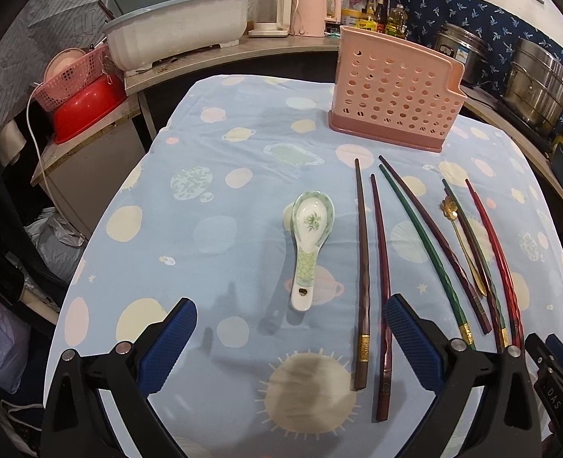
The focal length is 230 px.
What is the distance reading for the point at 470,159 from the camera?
27.5 cm

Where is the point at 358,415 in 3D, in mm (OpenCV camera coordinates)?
(51, 127, 113)

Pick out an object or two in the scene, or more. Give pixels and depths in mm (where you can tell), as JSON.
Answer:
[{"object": "pink appliance", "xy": [307, 11]}, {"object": "white tub", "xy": [179, 26]}, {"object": "pink perforated utensil holder", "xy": [396, 93], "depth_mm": 226}, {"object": "red basin", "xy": [87, 108]}]

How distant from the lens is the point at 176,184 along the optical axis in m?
0.240

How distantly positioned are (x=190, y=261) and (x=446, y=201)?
0.900ft

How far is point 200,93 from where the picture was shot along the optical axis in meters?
0.349

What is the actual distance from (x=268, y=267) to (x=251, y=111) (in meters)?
0.254

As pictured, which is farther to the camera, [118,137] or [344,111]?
[118,137]

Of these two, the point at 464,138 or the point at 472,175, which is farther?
the point at 464,138

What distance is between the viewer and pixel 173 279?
17.7 centimetres

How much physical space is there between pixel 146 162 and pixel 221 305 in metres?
0.221

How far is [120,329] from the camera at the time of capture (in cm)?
14.7

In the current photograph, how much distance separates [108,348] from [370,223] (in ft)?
0.864

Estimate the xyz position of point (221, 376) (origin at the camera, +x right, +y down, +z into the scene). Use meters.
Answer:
(-0.042, 0.102, 0.133)

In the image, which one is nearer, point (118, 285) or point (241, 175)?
point (118, 285)

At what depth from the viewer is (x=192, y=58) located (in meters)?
0.430

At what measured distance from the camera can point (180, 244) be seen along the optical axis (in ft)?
0.646

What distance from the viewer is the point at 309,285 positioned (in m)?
0.146
